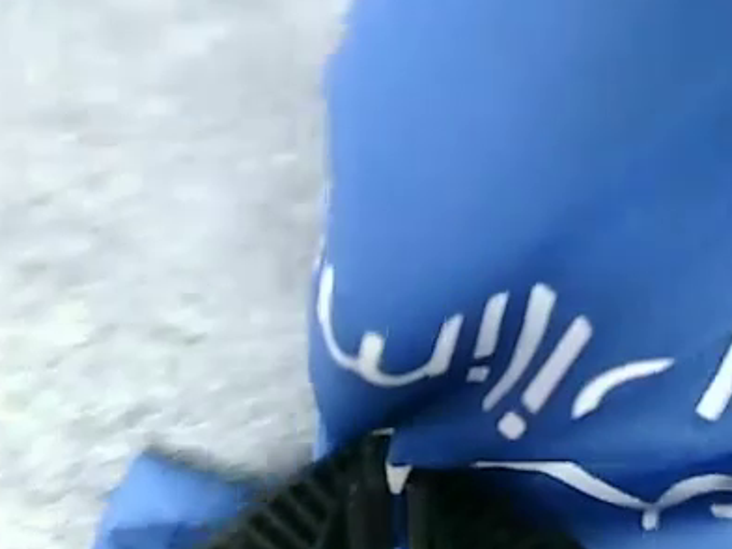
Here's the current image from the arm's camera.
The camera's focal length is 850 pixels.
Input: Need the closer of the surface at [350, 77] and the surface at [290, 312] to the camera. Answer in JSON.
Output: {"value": "surface at [350, 77]"}
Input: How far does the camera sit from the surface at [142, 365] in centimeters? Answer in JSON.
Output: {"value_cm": 12.5}
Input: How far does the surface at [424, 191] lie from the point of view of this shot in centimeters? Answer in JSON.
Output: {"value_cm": 10.0}
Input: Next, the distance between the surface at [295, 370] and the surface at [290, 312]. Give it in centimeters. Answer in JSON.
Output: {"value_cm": 1.1}
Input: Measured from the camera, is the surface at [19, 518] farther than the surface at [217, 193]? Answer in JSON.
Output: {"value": true}
